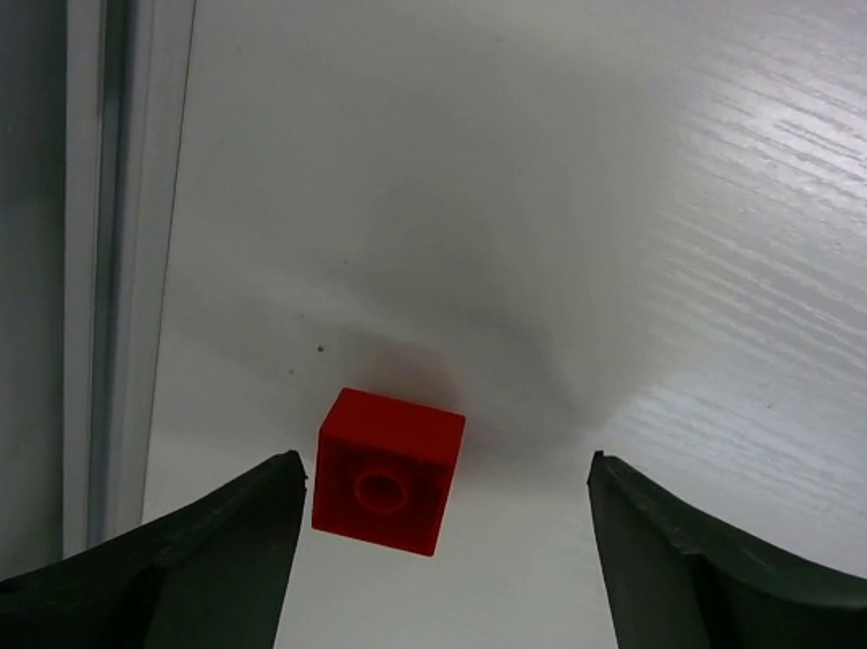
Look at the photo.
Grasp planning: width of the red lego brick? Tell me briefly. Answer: 3.1 cm, roughly.
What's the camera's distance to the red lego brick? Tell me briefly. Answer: 14.3 cm from the camera.
